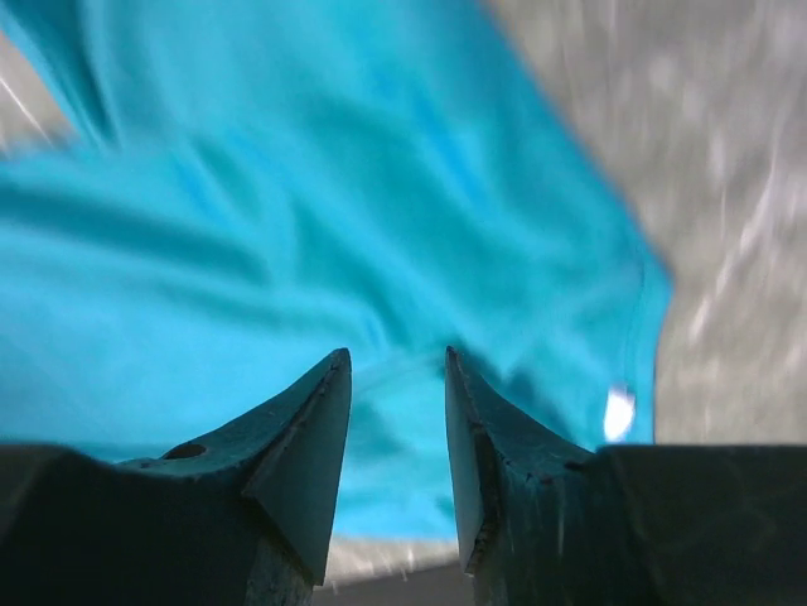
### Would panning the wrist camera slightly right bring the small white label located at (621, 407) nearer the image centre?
yes

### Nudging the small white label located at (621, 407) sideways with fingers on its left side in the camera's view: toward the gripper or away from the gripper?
away from the gripper

